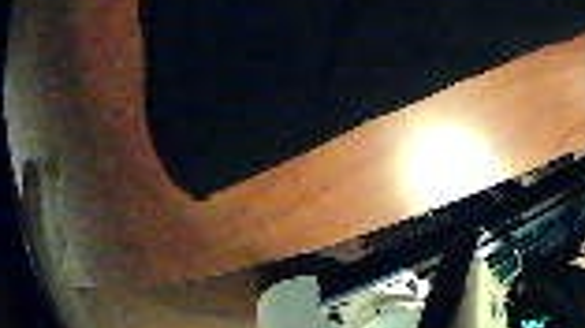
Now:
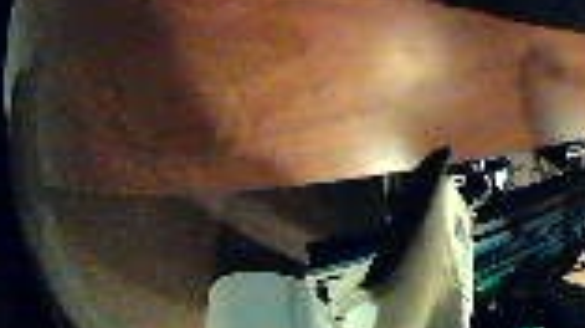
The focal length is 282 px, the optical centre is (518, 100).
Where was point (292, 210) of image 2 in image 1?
hidden
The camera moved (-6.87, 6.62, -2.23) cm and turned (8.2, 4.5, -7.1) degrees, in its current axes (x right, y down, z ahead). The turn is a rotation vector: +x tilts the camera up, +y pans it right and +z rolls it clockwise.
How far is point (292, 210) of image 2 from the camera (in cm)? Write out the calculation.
Match in image 1: hidden, so can't triangulate
Estimated depth ≈ 74.0 cm
